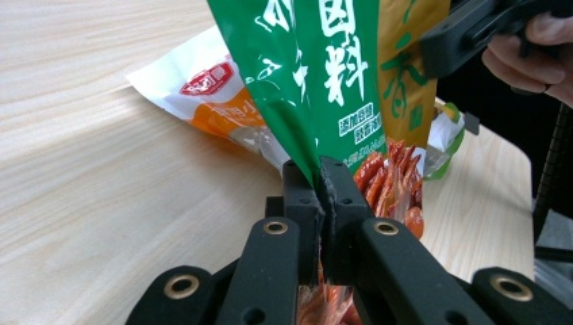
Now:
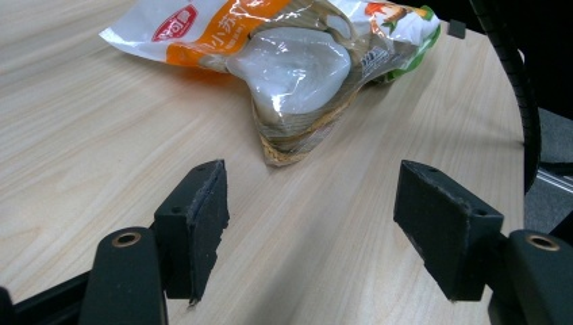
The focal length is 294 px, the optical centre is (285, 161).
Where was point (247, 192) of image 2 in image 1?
hidden
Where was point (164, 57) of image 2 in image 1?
[191, 116]
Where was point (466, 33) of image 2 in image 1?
[480, 129]
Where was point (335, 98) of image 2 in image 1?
hidden
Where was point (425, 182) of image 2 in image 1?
on the gripper
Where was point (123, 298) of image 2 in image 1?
on the gripper
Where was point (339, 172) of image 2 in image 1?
hidden
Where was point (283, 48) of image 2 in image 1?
hidden
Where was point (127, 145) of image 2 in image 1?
[136, 216]
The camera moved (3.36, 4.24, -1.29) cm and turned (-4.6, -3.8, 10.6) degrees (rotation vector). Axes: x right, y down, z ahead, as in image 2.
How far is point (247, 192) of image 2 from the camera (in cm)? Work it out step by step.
Match in image 1: hidden, so can't triangulate
Depth ≈ 17.7 cm
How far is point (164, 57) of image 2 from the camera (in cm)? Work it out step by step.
Match in image 1: (191, 116)
Lens distortion: small
Corrected for the turn = (191, 116) rotated by (4.6, 3.8, -10.6) degrees = (202, 109)
Disparity in y = 109 − 57 = 52 px
Pixels from centre = 109 − 161 = -52 px
Depth = (focal length × move down − pixels from centre × move ahead) / disparity = (294 × 4.24 − (-52) × (-1.29)) / 52 = (1246.56 − 67.08) / 52 = 1179.48 / 52 = 22.7 cm
